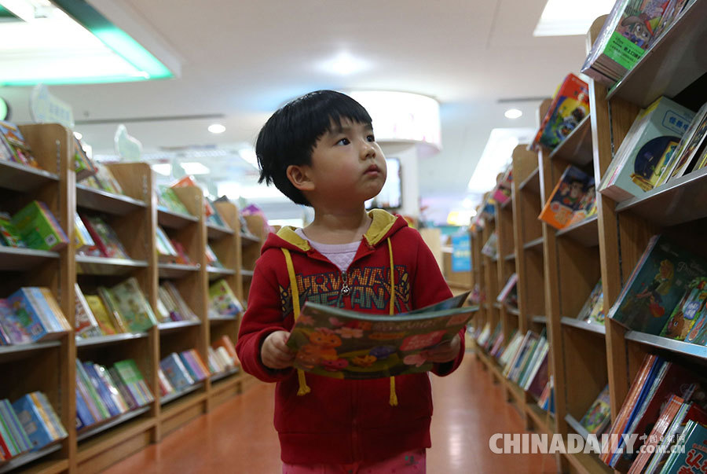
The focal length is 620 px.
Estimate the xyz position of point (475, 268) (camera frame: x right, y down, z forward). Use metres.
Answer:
(1.65, 0.42, 8.38)

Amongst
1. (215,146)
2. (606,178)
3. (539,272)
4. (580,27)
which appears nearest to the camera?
(606,178)

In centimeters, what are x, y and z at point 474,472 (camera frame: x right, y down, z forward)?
(55, 106, 278)

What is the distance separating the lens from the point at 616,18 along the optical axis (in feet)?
5.58

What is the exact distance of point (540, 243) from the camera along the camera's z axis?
335 centimetres

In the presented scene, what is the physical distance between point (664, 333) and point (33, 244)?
101 inches

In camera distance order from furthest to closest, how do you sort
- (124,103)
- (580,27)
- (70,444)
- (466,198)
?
(466,198) > (124,103) > (580,27) > (70,444)

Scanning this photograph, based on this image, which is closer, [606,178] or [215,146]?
[606,178]

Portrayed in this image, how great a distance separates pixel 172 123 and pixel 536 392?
6097mm

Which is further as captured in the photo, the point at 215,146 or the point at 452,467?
the point at 215,146

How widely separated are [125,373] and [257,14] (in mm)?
2877

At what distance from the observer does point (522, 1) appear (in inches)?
189

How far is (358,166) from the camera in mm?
1234

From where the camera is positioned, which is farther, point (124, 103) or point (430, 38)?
point (124, 103)

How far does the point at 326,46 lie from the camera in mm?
5594

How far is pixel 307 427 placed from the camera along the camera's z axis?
4.00ft

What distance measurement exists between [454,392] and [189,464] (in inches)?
100

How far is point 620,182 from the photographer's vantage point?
67.9 inches

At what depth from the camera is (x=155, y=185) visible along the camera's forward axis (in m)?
3.99

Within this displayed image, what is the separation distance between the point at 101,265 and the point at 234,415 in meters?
1.65

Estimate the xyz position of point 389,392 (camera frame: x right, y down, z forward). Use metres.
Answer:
(0.07, 0.31, 1.23)

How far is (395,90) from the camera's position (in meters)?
7.18

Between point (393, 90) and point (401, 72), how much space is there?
70 cm
